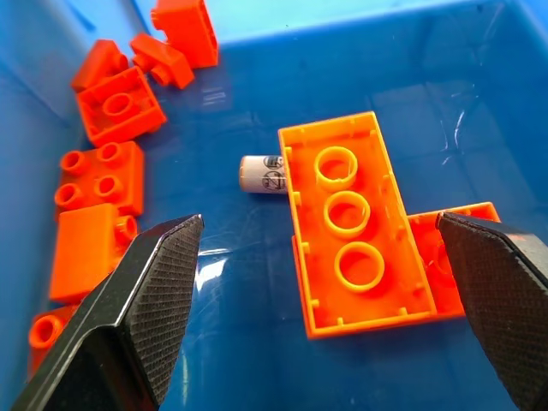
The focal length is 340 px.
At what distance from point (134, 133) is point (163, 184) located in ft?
0.087

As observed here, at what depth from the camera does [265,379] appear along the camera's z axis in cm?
10.7

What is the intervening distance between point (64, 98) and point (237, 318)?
0.124m

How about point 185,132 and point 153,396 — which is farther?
point 185,132

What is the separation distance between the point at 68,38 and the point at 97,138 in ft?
0.193

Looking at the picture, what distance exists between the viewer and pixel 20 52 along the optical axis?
0.134 meters

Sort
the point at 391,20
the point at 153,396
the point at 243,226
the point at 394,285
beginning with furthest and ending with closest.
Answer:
the point at 391,20 → the point at 243,226 → the point at 394,285 → the point at 153,396

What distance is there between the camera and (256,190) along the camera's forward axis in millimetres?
127

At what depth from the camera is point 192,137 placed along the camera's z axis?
15.0cm

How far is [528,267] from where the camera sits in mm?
66

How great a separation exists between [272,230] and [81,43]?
132 mm

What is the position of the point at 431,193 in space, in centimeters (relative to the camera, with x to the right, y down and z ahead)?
(6.1, -0.4, 12.6)

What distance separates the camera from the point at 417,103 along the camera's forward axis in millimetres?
148

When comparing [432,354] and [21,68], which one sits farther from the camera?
[21,68]

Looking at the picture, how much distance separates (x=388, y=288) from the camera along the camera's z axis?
0.318 feet

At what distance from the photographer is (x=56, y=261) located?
111mm

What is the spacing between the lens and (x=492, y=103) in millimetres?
144

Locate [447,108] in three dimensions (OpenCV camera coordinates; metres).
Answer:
(0.077, -0.042, 0.145)

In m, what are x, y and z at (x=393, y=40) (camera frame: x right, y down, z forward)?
(0.061, -0.081, 0.165)

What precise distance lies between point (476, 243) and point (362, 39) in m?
0.125

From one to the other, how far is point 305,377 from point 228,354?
0.026 m

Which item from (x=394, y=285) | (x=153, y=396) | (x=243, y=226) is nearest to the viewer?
(x=153, y=396)
